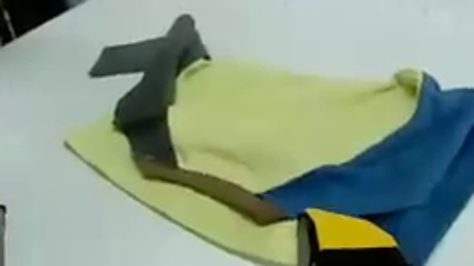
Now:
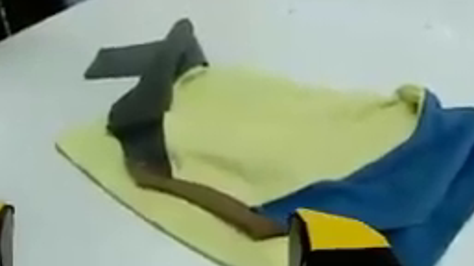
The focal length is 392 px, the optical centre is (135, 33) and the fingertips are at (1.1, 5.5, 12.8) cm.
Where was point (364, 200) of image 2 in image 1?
[365, 183]
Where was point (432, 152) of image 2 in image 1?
[431, 134]
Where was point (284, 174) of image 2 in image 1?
[287, 161]
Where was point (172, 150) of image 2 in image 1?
[177, 143]
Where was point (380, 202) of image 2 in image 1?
[381, 184]
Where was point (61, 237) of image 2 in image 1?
[72, 231]
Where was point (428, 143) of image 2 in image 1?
[427, 125]
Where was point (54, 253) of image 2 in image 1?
[65, 247]
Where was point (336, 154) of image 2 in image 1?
[336, 139]
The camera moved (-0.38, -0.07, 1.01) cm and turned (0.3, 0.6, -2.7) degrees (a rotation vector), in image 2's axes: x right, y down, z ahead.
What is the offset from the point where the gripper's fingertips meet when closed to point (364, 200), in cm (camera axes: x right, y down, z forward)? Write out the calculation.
Same point in image 1: (365, 183)
Lens distortion: too large to triangulate
Estimated depth ≈ 23.9 cm
Right of the camera ≈ 17.2 cm
Down from the camera ≈ 12.6 cm
Offset = (right, down, depth) - fingertips = (17.2, 12.6, 23.9) - (1.1, 5.5, 12.8) = (16.1, 7.1, 11.1) cm
Between the fingers? no
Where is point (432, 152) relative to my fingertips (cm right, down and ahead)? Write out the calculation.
Same point in image 1: (431, 134)
Lens distortion: too large to triangulate
Estimated depth ≈ 24.1 cm
Right of the camera ≈ 24.3 cm
Down from the camera ≈ 9.7 cm
Offset = (right, down, depth) - fingertips = (24.3, 9.7, 24.1) - (1.1, 5.5, 12.8) = (23.2, 4.2, 11.3) cm
Between the fingers? no
